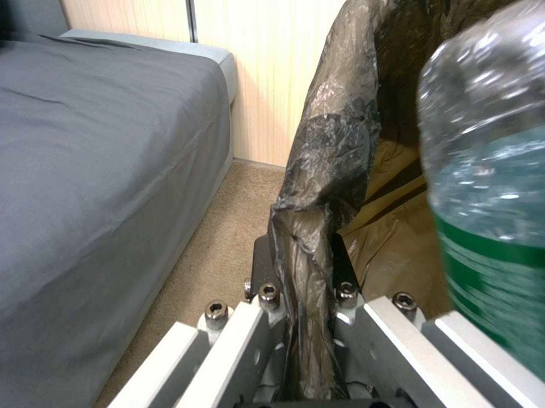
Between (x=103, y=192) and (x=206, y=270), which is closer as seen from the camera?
(x=103, y=192)

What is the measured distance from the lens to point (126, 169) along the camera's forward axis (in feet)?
1.28

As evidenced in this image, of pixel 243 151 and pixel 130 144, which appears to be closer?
pixel 130 144

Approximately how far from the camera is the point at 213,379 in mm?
71

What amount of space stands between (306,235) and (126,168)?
1.191 ft

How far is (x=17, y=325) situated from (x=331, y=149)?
321 mm

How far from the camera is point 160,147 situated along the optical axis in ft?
1.47

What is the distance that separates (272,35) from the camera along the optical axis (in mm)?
661

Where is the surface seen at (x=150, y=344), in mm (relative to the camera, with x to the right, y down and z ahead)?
(-218, 186, 503)

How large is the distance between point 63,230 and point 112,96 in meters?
0.26

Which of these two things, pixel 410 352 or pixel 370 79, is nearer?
pixel 410 352

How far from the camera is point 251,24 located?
2.192ft

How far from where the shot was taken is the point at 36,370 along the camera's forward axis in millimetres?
276

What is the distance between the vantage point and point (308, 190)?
10.8 cm

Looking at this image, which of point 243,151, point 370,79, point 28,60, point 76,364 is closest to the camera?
point 370,79

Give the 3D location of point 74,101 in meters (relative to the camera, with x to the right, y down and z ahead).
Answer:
(-0.341, -0.141, 0.479)

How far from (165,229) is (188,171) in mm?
98

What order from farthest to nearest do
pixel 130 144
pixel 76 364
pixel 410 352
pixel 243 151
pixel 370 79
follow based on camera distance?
1. pixel 243 151
2. pixel 130 144
3. pixel 76 364
4. pixel 370 79
5. pixel 410 352

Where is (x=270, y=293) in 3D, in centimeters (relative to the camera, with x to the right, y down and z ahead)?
(0.0, 2.3, 10.1)

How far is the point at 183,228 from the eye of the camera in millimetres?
538

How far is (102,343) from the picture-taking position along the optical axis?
359mm

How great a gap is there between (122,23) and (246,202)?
50.8 cm

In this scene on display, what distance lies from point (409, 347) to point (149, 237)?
426 mm
